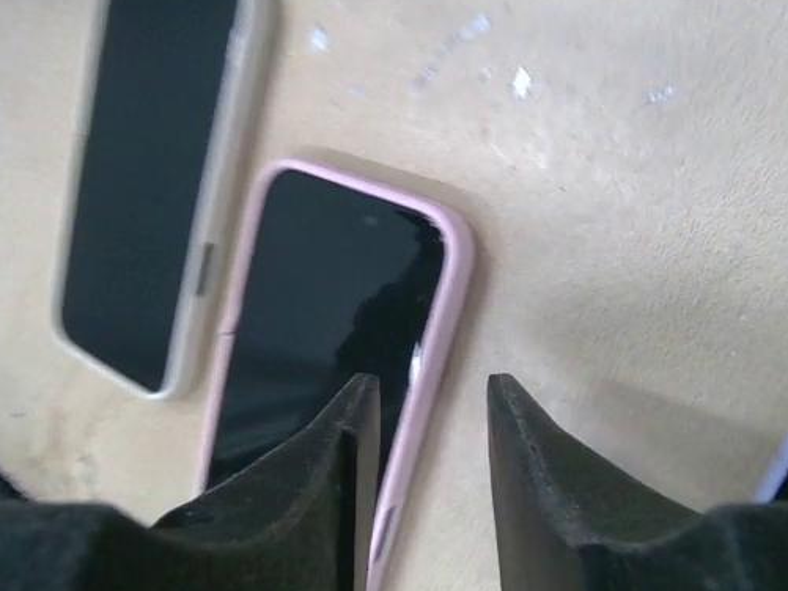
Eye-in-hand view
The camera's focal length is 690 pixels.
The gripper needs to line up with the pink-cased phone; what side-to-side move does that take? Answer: 0.6 cm right
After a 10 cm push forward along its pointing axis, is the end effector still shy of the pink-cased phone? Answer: no
